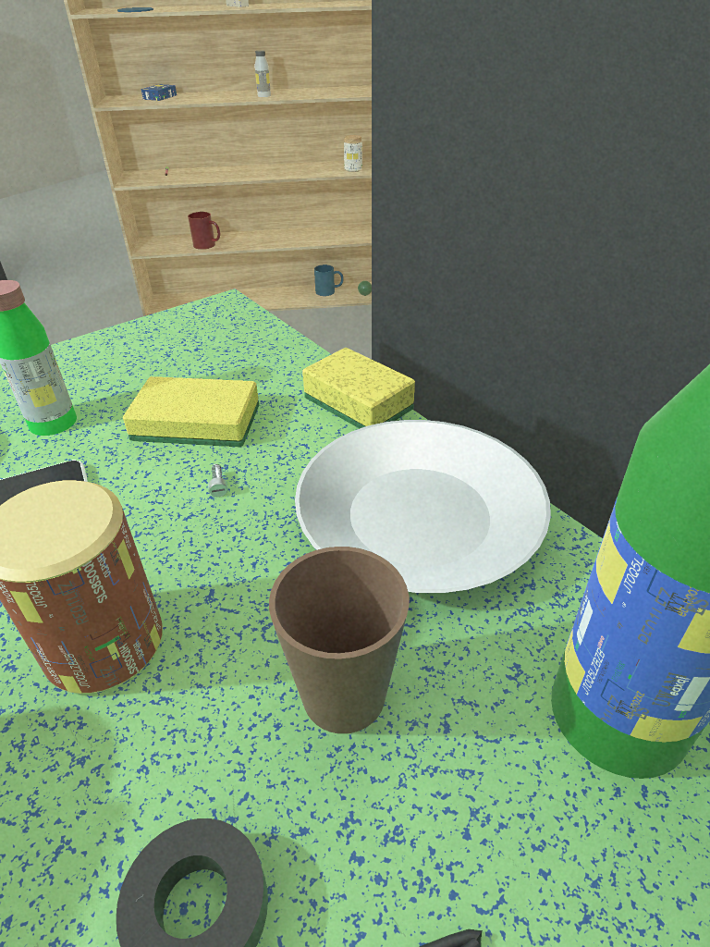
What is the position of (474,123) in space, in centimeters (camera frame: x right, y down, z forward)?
(13.0, -38.1, 69.0)

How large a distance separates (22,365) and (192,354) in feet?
0.62

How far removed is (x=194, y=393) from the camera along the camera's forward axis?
1.888 feet

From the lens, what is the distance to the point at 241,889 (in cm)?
28.3

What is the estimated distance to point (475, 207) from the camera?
0.74 m

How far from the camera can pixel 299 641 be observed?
14.06 inches

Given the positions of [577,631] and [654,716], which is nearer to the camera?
[654,716]

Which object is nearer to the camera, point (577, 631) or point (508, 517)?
point (577, 631)

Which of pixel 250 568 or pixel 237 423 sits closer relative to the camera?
pixel 250 568

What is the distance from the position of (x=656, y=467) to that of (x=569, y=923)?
0.697 ft

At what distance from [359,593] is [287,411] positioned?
28.2 centimetres

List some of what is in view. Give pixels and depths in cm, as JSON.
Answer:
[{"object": "plate", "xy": [426, 502], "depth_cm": 49.4}]

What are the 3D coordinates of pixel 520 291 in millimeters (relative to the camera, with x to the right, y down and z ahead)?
(192, -210, 733)

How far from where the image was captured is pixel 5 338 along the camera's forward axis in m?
0.51

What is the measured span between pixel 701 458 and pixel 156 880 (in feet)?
0.95

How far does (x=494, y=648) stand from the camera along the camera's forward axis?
0.40 metres

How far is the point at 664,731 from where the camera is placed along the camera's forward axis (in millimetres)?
303

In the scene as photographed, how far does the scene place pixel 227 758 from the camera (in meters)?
0.35
